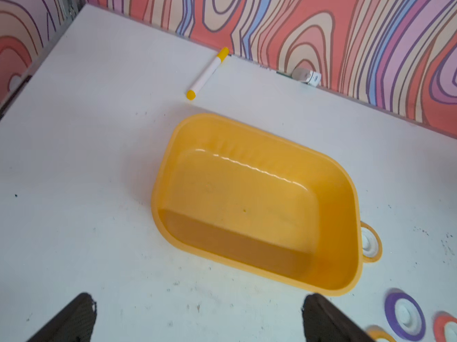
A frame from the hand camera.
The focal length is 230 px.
* **the shallow yellow-orange plastic tray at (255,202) lateral position vs fingertips:** right: 0.084 m
* **camera-to-shallow yellow-orange plastic tray distance:** 0.334 m
